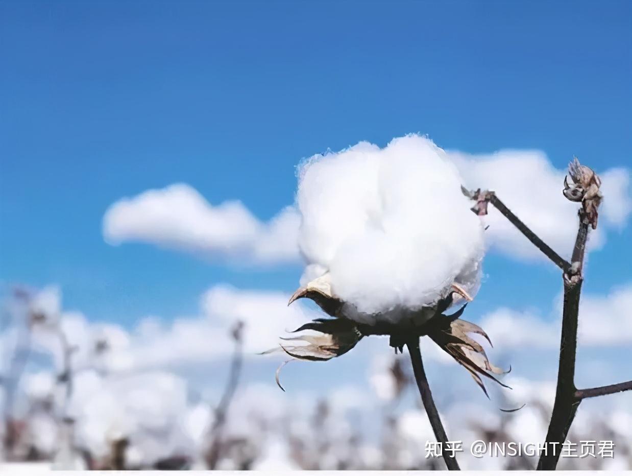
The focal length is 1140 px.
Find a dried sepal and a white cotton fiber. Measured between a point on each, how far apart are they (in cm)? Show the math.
Dried sepal: at (467, 350), depth ≈ 45.1 cm
White cotton fiber: at (388, 223), depth ≈ 43.8 cm
Offset in the image plane ≈ 5.9 cm
Depth offset = 45.1 - 43.8 = 1.3 cm
Straight-line distance = sqrt(offset in the image plane^2 + depth offset^2) = sqrt(5.9^2 + 1.3^2) = 6.0 cm
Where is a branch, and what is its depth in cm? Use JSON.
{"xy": [570, 312], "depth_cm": 39.4}
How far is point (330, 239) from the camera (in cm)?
44.8
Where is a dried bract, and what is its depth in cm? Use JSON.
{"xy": [584, 189], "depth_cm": 38.4}
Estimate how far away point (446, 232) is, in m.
0.435
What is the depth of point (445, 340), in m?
0.451
